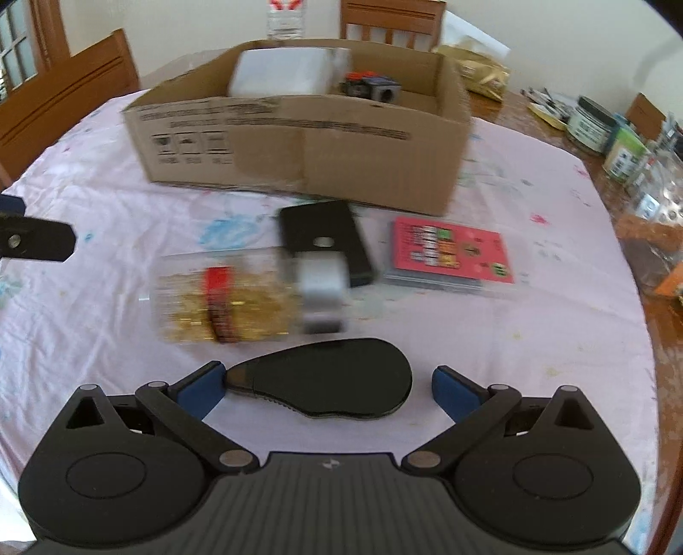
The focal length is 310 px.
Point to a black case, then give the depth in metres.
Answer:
[328,238], 0.189 metres

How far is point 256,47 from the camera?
31.2 cm

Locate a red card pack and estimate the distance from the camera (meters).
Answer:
[452,252], 0.184 meters

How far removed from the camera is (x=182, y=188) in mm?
229

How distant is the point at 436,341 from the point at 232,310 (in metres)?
0.10

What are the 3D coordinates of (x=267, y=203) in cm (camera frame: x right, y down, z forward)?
(-4.5, -6.3, 21.8)

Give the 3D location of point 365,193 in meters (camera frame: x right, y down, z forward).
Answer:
(0.023, -0.065, 0.203)

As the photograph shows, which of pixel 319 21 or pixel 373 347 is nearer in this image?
pixel 373 347

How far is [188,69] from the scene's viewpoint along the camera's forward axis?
1.497 ft

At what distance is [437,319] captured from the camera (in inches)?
6.67

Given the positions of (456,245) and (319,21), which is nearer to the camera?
(456,245)

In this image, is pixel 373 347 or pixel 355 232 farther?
pixel 355 232

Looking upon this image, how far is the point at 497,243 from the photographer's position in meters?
0.19

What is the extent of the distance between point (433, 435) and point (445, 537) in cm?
10.8

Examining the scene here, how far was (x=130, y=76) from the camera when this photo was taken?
0.46 metres

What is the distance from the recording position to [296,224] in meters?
0.20

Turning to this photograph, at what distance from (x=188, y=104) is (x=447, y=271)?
19.4 centimetres

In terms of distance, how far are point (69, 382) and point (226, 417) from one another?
0.11m

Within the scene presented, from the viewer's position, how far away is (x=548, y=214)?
0.23 meters
